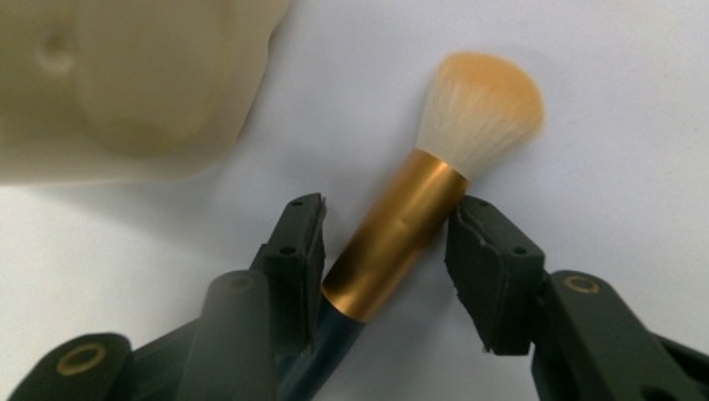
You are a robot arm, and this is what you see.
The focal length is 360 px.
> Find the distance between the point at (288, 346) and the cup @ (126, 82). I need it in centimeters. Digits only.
5.4
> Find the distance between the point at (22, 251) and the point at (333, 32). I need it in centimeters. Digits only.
12.0
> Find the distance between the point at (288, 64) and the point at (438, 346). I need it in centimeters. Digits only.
9.7
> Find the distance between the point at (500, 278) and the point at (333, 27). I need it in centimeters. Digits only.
8.3
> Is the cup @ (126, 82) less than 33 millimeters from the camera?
No
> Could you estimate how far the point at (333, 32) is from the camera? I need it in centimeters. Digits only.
10.6
